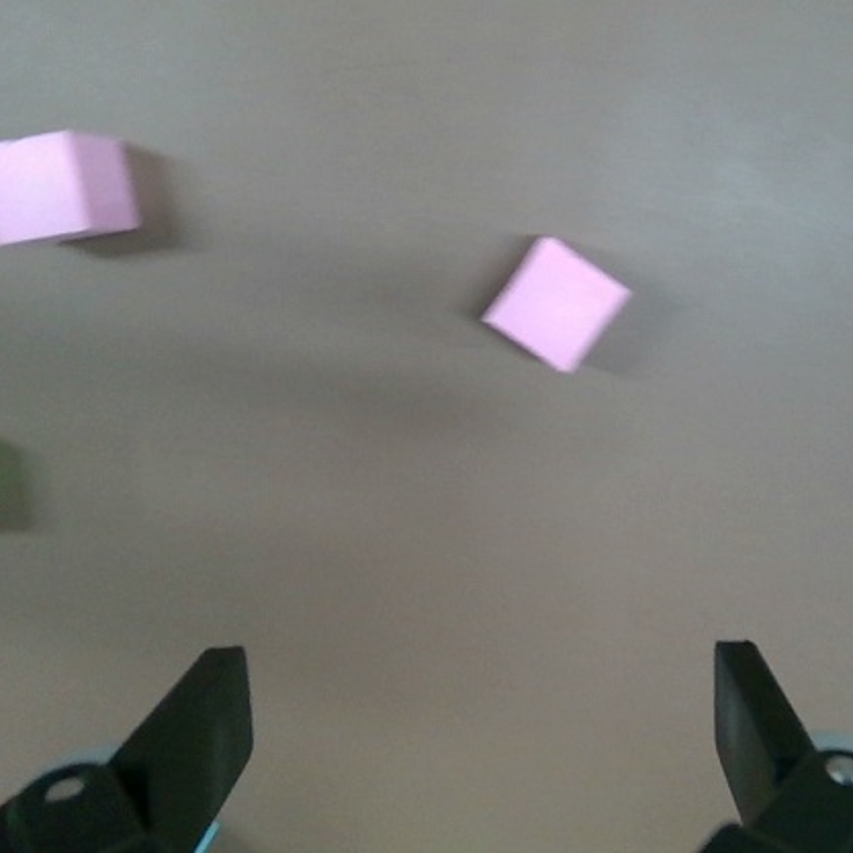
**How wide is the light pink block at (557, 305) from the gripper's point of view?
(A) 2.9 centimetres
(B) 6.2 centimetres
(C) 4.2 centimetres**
(B)

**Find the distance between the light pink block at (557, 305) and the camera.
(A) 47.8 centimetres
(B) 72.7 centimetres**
(A)

